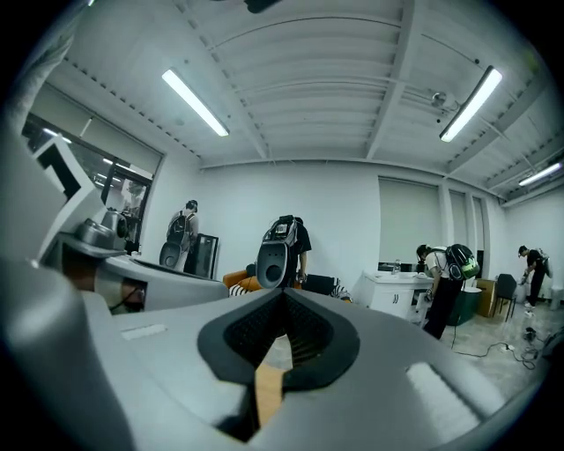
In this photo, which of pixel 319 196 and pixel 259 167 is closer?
pixel 319 196

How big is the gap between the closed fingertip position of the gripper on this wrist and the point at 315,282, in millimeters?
2204

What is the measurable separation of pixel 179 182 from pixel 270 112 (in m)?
2.615

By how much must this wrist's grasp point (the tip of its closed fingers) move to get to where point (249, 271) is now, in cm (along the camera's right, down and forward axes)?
(-61.0, 86.0, 224.1)

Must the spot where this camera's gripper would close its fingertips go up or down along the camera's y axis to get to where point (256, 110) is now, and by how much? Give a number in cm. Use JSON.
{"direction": "up", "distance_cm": 173.7}

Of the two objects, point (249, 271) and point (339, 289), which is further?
point (249, 271)

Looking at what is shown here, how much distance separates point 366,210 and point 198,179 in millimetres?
4022

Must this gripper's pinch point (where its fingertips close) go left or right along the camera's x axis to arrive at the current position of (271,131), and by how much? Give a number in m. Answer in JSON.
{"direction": "left", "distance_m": 0.191}

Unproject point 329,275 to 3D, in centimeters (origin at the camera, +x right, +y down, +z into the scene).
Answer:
(77.1, 88.6, 208.7)

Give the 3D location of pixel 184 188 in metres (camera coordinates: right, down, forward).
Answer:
(-2.448, -0.836, 2.826)

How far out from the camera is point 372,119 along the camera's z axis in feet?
4.627

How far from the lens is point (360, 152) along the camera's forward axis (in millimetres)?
2088

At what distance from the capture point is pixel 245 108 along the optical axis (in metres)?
1.600

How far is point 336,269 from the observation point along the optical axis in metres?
2.075

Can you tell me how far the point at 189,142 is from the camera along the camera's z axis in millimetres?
2383

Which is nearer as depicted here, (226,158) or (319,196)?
(319,196)

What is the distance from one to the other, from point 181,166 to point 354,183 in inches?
151.90

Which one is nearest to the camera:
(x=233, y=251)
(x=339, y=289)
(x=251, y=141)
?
(x=339, y=289)

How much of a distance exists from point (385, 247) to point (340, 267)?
0.915m

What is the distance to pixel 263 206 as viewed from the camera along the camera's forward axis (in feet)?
8.559

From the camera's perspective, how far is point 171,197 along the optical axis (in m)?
2.533

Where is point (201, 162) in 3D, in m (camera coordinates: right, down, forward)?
(-2.247, -1.653, 3.152)

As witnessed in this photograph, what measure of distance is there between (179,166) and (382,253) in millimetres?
4666

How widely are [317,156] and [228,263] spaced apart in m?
2.767

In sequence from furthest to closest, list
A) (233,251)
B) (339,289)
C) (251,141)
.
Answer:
1. (233,251)
2. (251,141)
3. (339,289)

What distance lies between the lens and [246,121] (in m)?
1.732

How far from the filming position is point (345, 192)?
2261 mm
